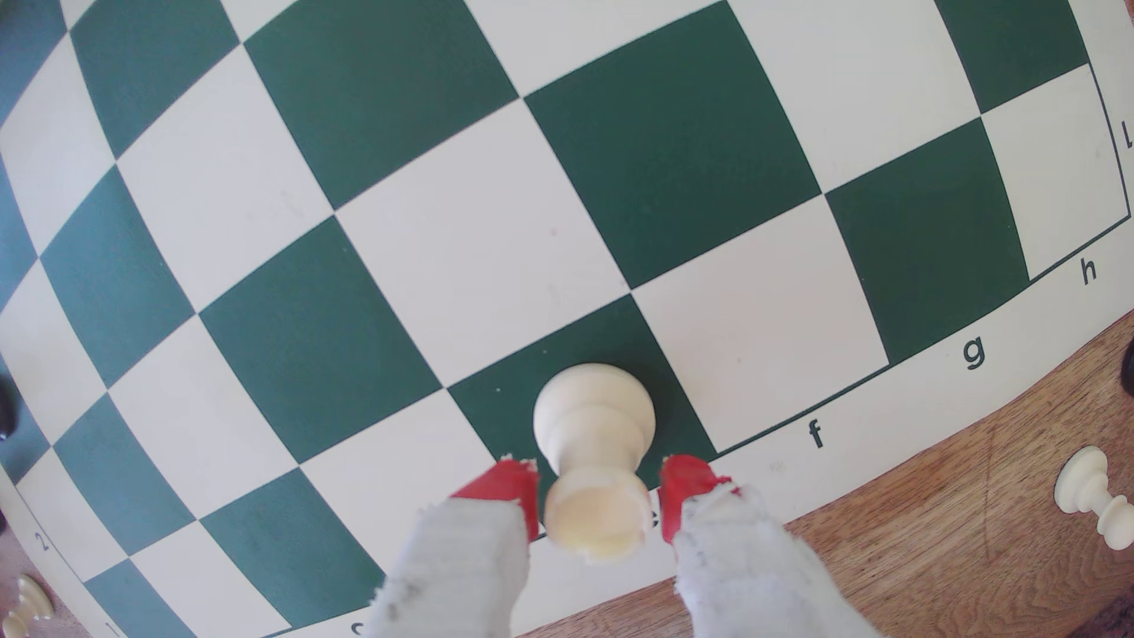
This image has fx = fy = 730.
Planning a pinch grasp on the white square at (755, 362): how wide is it?
a) 16 cm
b) 6 cm
c) 10 cm
d) 4 cm
d) 4 cm
What is the distance between the camera and the white square at (755, 362)?
a) 100 cm
b) 50 cm
c) 12 cm
d) 25 cm
c) 12 cm
